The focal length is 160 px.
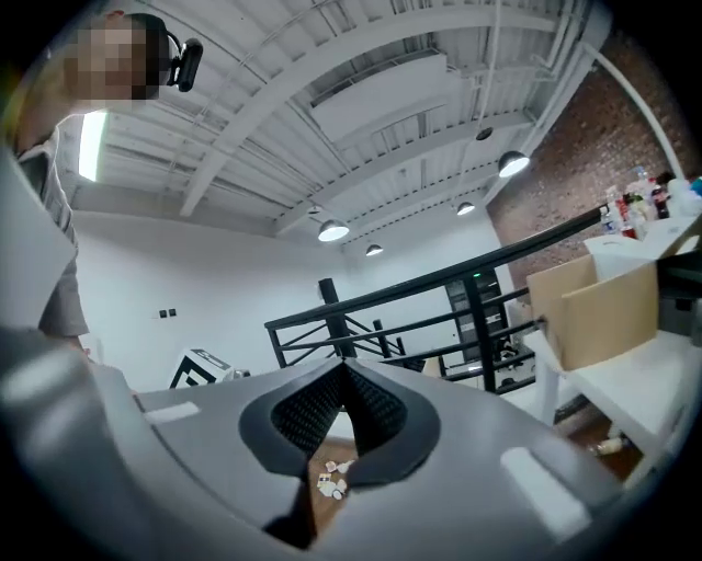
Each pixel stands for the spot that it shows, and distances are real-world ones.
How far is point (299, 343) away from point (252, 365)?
3.516ft

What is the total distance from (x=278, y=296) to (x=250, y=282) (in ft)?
2.063

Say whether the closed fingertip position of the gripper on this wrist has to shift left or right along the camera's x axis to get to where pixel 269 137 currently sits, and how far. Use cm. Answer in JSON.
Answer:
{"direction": "left", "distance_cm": 91.7}

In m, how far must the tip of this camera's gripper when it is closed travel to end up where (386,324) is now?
6.280

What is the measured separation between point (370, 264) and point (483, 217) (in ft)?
14.628

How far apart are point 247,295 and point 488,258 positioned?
298.4cm

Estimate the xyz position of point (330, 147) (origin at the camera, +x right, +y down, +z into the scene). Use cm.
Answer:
(-22.2, -180.4, 199.7)

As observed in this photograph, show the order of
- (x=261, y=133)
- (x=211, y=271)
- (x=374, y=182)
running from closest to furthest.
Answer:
1. (x=261, y=133)
2. (x=211, y=271)
3. (x=374, y=182)

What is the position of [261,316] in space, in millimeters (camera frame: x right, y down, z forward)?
(-1450, 714, 2602)

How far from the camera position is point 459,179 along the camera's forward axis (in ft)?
11.184

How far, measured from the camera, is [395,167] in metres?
2.343

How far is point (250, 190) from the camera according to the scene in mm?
2292

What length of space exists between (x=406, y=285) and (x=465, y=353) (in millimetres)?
6258

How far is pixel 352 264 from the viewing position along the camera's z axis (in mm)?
6549

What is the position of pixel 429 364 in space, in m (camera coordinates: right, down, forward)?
(2.081, 2.260, 3.590)

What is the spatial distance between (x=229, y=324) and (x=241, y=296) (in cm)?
49.9

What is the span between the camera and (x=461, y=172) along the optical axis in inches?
126.70

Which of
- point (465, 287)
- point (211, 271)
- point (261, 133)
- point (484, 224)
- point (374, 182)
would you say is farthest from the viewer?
point (484, 224)

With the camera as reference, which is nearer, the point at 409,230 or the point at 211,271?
the point at 211,271

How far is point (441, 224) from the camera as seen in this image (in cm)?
516.9

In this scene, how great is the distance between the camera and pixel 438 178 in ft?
11.354

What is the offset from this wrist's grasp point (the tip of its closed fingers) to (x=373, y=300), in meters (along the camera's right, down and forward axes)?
(0.155, 0.092, 0.785)

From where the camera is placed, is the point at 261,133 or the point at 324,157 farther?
the point at 324,157

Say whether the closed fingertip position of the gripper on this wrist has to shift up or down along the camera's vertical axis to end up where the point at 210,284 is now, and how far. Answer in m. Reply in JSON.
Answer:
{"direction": "down", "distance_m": 0.089}

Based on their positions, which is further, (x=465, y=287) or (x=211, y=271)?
(x=211, y=271)

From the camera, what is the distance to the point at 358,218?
4.628 metres

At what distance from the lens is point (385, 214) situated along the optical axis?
4.301 m
